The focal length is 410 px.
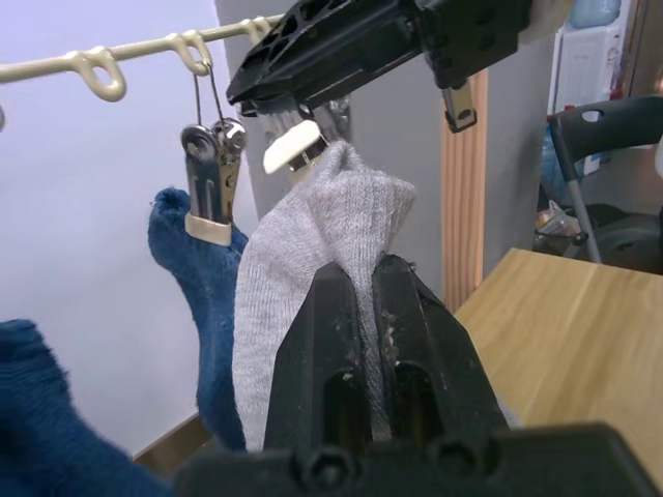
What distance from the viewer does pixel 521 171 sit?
0.919 meters

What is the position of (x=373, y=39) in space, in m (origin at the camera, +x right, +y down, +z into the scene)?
(0.013, -0.065, 0.127)

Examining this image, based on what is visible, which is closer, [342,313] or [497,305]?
[342,313]

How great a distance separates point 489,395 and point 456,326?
0.047ft

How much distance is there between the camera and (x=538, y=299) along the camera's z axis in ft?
1.345

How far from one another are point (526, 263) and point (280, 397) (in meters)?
0.471

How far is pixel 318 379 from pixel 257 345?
5.2 cm

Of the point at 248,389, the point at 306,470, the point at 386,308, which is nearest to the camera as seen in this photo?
the point at 306,470

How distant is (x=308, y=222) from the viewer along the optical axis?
10.7 centimetres

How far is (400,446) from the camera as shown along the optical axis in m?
0.052

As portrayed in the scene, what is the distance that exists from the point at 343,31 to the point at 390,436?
114mm

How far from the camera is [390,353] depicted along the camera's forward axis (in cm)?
6.6

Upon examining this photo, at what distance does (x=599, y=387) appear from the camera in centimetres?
30.4

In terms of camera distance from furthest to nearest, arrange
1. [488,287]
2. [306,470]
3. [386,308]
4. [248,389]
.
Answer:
[488,287]
[248,389]
[386,308]
[306,470]

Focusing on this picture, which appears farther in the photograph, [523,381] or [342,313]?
[523,381]

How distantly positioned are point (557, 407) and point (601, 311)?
0.145 meters

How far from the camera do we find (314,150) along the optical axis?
0.139 m

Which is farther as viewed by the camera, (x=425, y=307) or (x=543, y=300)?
(x=543, y=300)

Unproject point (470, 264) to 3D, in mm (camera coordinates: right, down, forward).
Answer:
(138, 19, 407)

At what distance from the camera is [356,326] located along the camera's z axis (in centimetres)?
7.3

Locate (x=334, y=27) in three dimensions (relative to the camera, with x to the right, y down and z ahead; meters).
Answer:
(0.000, -0.068, 0.126)

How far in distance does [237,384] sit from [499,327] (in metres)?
0.319

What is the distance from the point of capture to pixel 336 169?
0.363ft
